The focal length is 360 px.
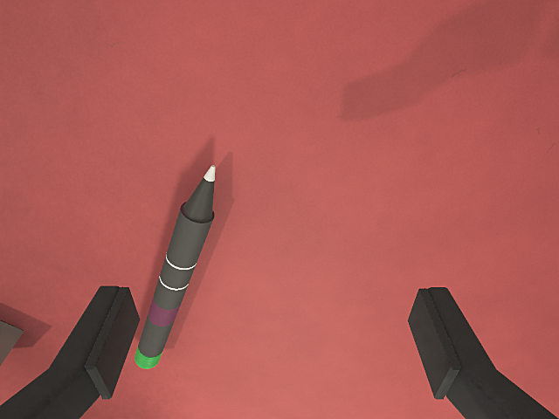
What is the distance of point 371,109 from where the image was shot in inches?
5.48

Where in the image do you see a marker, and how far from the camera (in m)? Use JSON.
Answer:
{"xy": [176, 271], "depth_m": 0.170}

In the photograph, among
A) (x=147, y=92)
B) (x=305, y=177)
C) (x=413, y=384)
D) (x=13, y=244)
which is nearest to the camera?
(x=147, y=92)

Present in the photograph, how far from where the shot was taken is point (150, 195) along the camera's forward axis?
6.45 inches

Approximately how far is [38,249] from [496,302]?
0.25 m

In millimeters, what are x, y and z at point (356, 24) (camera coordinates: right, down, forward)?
(26, -62, 122)

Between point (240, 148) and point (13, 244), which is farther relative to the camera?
point (13, 244)

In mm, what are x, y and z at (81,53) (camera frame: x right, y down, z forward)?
(-70, -55, 129)

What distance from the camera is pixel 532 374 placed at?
24.6cm

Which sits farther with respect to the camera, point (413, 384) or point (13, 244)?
point (413, 384)

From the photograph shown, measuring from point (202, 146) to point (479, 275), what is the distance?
15.5 centimetres

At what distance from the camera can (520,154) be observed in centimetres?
14.9

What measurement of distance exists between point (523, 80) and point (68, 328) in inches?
10.42

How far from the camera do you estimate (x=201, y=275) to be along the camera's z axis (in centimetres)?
19.3

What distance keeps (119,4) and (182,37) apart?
2.2 centimetres

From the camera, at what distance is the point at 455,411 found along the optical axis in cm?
27.7

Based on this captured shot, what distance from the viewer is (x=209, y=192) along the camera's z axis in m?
0.15

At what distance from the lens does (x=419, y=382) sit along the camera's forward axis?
0.25 m
